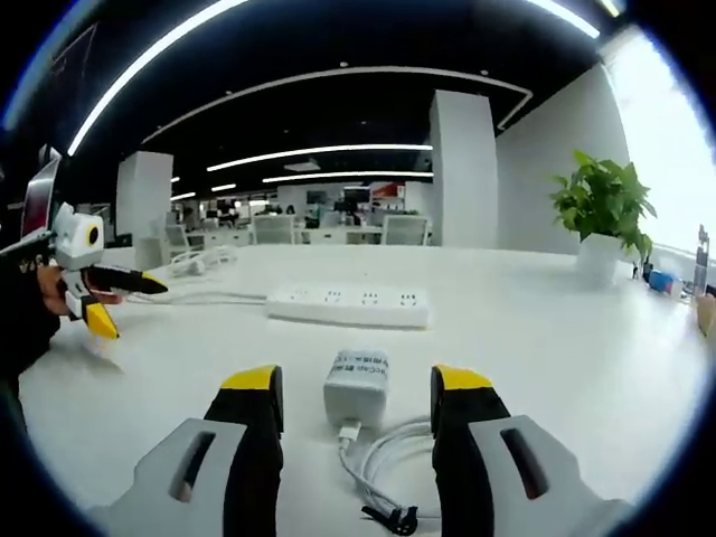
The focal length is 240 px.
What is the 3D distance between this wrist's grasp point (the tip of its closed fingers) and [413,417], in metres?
0.051

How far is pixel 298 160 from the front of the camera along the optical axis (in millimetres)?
4689

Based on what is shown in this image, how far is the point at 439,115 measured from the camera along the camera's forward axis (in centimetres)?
267.0

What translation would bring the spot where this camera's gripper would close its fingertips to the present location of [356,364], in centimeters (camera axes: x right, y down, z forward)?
(-1.2, 0.4, 1.0)

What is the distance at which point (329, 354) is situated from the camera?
22.5 cm

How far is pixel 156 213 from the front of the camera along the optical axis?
3.139 m

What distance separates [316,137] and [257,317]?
4.620 metres

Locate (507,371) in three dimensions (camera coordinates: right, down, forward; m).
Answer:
(0.138, 0.096, 0.170)

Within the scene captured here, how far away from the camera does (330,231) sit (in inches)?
99.21

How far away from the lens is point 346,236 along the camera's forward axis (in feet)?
8.250

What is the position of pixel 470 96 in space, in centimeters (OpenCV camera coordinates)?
(170.2, -256.6, 255.2)

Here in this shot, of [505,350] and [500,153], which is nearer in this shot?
[505,350]

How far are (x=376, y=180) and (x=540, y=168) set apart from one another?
138.38 inches

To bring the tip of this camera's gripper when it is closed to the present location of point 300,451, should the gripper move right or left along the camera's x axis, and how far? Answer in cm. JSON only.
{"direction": "left", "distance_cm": 4.3}

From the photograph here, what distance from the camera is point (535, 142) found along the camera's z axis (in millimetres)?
2039

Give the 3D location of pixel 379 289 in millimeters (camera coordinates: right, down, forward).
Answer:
(30, 28, 306)

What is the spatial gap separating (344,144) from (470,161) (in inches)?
98.62

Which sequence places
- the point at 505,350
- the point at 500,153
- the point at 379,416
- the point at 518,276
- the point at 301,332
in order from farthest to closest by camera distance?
the point at 500,153 → the point at 518,276 → the point at 301,332 → the point at 505,350 → the point at 379,416

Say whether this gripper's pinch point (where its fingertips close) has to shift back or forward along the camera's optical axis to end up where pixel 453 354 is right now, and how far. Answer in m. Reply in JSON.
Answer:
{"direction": "forward", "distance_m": 0.089}

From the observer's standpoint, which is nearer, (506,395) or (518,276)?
(506,395)

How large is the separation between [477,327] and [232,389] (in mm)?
289

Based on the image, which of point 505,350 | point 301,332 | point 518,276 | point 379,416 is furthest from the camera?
point 518,276

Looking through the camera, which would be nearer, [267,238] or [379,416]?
[379,416]

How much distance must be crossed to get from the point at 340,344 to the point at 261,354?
0.085 meters

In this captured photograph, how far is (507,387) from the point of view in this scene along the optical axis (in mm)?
147

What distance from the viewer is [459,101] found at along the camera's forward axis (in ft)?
8.462

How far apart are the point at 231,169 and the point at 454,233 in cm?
484.2
